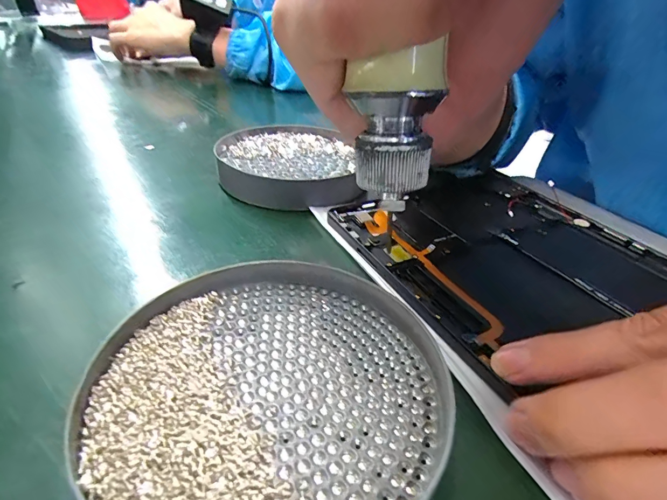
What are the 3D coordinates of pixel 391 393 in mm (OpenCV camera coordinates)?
(20, 49, 133)

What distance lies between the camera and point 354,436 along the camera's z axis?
0.391 ft

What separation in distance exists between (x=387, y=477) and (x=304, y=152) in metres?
0.25

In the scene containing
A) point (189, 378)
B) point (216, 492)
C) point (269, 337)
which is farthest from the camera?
point (269, 337)

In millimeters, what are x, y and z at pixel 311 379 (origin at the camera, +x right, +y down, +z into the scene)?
(-8, 45, 136)

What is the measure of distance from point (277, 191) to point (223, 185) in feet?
0.17

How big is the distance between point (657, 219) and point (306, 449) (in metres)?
0.26

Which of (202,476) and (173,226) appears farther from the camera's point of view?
(173,226)

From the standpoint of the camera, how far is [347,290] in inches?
6.76

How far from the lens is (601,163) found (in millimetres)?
256

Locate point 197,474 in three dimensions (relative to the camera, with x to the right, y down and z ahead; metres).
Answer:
(-0.036, 0.060, 0.104)

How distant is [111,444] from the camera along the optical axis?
0.354 feet

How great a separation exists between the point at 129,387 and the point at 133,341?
0.02 m

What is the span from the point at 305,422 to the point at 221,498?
3.1cm

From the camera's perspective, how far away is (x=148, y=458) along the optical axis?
10.5 centimetres

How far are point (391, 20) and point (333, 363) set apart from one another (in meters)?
0.11

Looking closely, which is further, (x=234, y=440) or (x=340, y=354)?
(x=340, y=354)

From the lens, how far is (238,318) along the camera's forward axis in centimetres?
15.8

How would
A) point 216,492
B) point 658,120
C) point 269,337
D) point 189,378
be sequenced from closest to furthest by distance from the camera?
point 216,492 < point 189,378 < point 269,337 < point 658,120

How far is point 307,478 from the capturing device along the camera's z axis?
108 mm

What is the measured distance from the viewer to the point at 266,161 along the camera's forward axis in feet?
0.96

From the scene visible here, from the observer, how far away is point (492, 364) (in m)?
0.15

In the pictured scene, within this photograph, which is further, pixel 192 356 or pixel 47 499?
pixel 192 356
